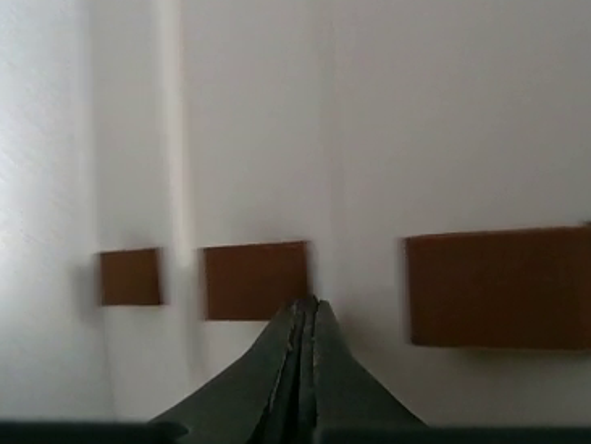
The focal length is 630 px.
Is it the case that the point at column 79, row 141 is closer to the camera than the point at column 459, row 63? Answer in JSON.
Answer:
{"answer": false}
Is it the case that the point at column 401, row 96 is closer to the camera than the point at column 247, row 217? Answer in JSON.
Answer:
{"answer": true}
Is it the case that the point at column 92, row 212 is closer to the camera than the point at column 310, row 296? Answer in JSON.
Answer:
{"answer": false}
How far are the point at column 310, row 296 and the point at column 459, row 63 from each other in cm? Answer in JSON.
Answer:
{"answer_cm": 6.1}
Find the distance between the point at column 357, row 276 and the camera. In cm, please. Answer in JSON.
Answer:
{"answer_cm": 14.6}
